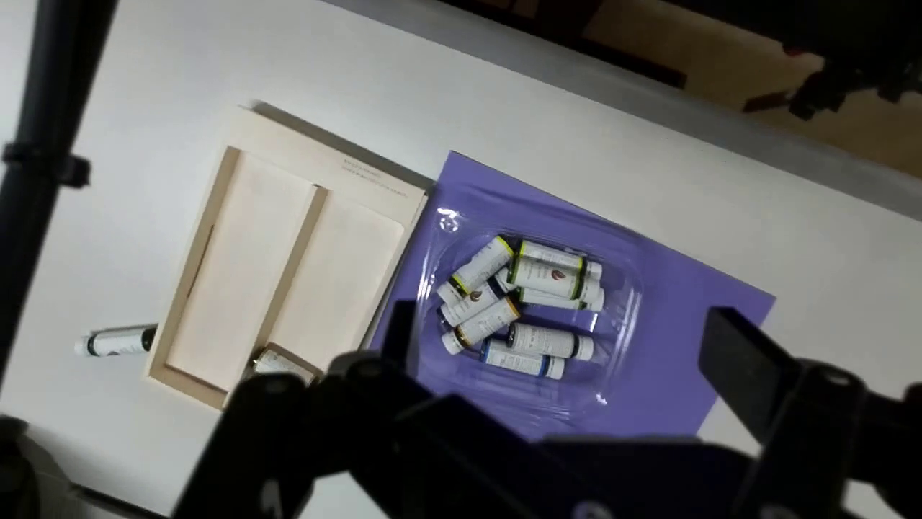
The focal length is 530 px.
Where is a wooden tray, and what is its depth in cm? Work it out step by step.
Location: (306, 157)
Edge pixels: (193, 234), (373, 315)
Size in pixels = √((373 - 193)² + (315 - 234)²) = 197 px
Real size ≈ 18.6 cm
Distance = focal length × real size / size in pixels = 530 × 18.6 / 197 = 50.0 cm
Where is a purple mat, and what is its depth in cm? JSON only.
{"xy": [691, 306], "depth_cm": 50.2}
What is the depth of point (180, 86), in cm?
48.4
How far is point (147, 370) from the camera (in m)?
0.523
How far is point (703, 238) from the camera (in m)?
0.488
